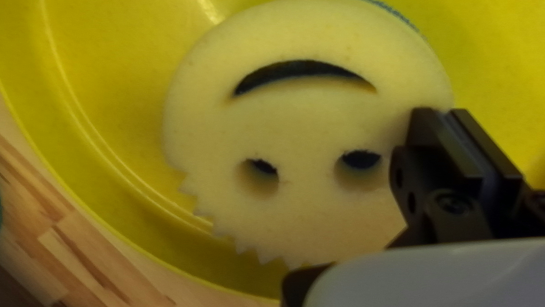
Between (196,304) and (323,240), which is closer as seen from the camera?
(323,240)

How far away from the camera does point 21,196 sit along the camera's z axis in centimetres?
24.8

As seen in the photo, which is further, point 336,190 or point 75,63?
point 75,63

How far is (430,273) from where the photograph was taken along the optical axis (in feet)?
0.25

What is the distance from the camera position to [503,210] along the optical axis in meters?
0.12

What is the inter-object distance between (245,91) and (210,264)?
0.329 feet

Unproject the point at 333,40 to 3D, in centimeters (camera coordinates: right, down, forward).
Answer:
(1.8, -3.4, 14.6)

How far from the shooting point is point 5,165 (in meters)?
0.24

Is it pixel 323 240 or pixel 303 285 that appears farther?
pixel 323 240

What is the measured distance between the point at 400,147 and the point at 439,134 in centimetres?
1.4

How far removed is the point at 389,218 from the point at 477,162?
0.176 feet

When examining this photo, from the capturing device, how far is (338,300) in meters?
0.07

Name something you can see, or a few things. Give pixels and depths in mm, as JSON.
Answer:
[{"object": "sponge", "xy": [300, 119], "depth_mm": 159}, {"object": "yellow plate", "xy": [100, 10], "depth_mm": 196}]

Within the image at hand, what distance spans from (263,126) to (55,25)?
0.11 metres

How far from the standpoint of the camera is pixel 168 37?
0.20 metres

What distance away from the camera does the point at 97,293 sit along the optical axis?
27.1 centimetres

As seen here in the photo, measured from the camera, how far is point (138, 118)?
8.46 inches

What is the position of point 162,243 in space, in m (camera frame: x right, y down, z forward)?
(-0.052, 0.042, 0.225)
